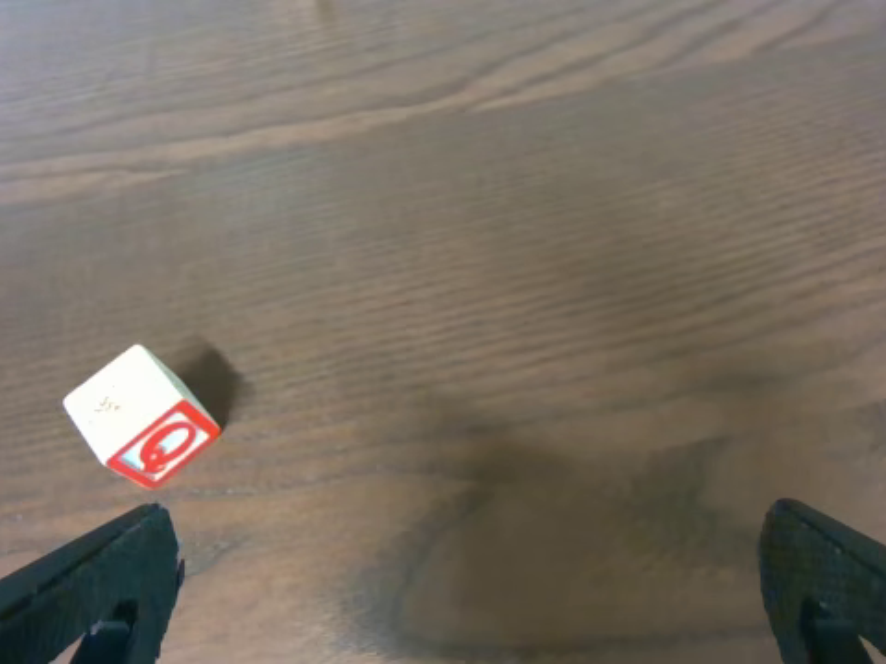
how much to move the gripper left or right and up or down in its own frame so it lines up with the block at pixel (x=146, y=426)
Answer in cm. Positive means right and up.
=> (-9.9, -3.5)
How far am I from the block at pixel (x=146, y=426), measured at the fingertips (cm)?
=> 13.5
